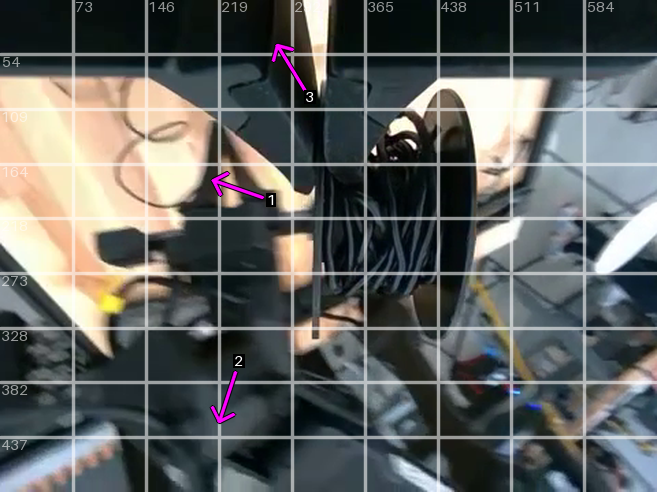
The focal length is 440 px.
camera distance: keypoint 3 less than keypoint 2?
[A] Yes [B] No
[A] Yes
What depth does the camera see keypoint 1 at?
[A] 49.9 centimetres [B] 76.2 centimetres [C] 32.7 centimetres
[C] 32.7 centimetres
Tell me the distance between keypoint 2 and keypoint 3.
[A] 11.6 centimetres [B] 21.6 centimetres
[B] 21.6 centimetres
